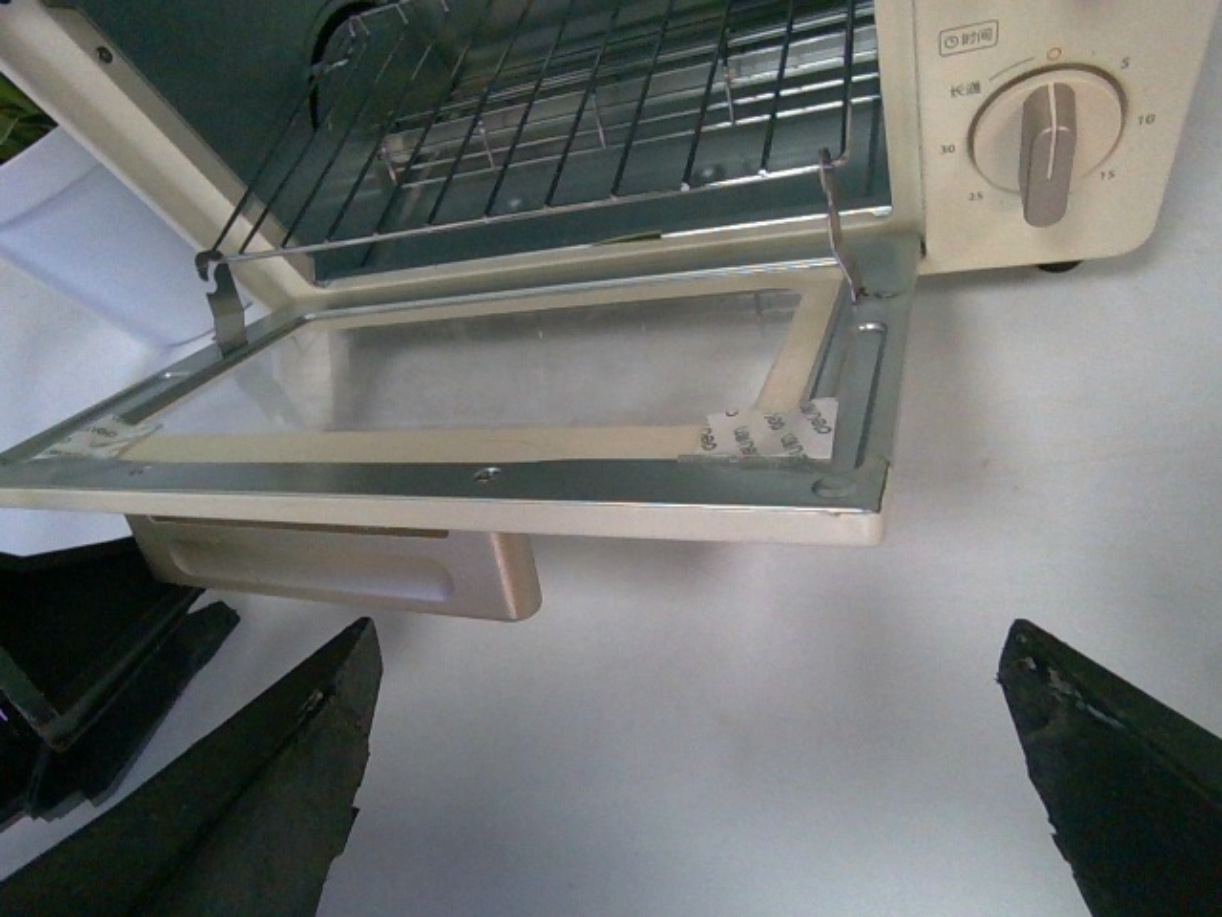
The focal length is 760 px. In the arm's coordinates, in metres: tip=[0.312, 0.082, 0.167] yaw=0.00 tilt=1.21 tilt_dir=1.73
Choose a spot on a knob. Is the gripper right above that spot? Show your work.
Knob: at (1045, 132)
Going straight down, the gripper lands at: (832, 844)
Error right in the picture ≈ 0.088 m
Error up in the picture ≈ 0.135 m
Picture right, in the arm's axes = (cos(yaw), sin(yaw)) = (cos(0.00), sin(0.00)) = (1.000, 0.000)
Picture up, in the arm's axes = (-sin(yaw), cos(yaw)) = (0.000, 1.000)
Move = error right · picture right + error up · picture up = 0.088 · (1.000, 0.000) + 0.135 · (0.000, 1.000) = (0.088, 0.135) m
Goal = tip + move = (0.312, 0.082) + (0.088, 0.135) = (0.400, 0.217) m
Length of the move = √(0.088² + 0.135²) = 0.161 m
Lined up (within 0.02 m)? 0.161 ≥ 0.02, so no
